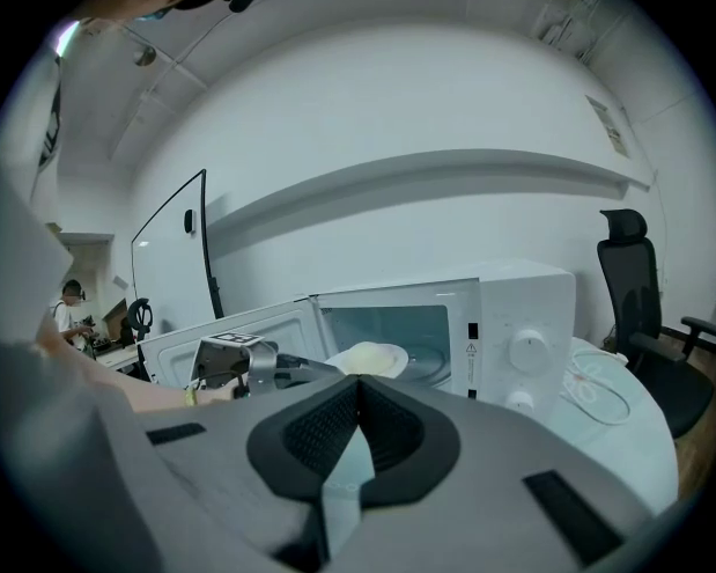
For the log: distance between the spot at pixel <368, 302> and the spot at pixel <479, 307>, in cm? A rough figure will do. 17
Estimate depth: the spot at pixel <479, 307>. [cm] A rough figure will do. 18
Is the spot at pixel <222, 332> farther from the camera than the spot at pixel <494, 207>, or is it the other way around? spot at pixel <494, 207>
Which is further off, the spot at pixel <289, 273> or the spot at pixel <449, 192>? spot at pixel <289, 273>
